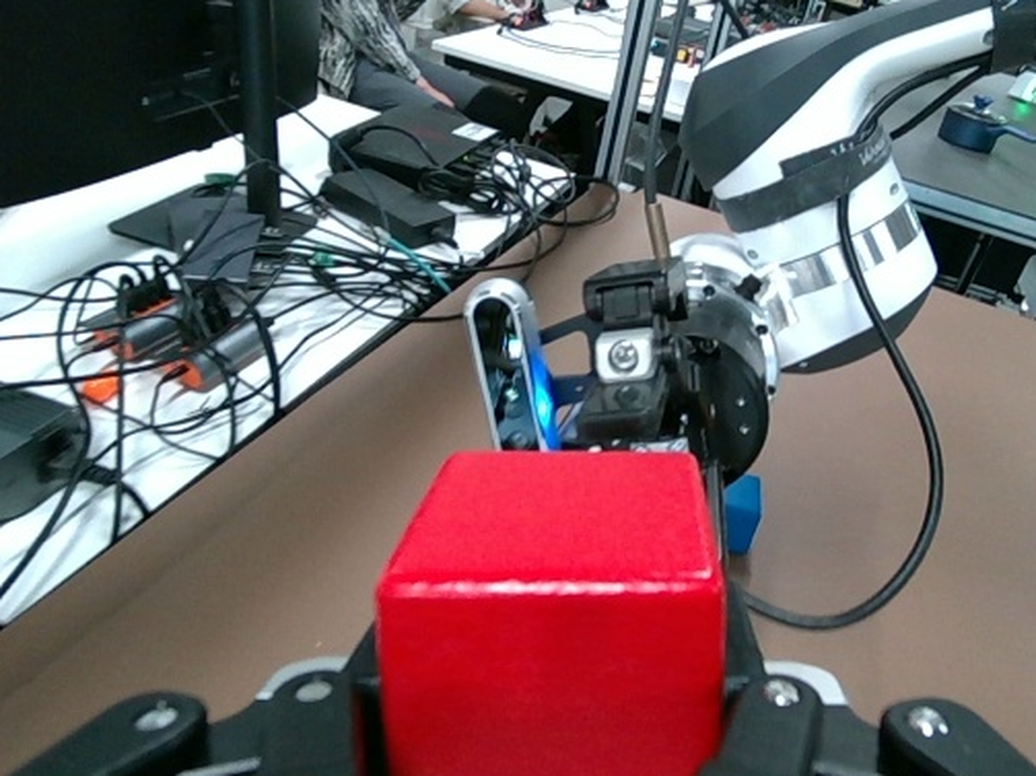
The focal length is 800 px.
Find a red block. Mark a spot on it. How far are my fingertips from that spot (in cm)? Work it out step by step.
Where the fingertips would meet: at (568, 621), depth ≈ 16.4 cm
Red block: at (555, 593), depth ≈ 11.2 cm
Ahead = object depth - fingertip depth = 11.2 - 16.4 = -5.2 cm
Right of the fingertips ≈ 0.1 cm
Down from the fingertips ≈ -2.4 cm
Straight-line distance = √(ahead² + right² + down²) = √((-5.2)² + 0.1² + (-2.4)²) = 5.7 cm
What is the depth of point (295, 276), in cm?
93.7
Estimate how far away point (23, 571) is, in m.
0.55
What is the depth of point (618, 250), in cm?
121.6
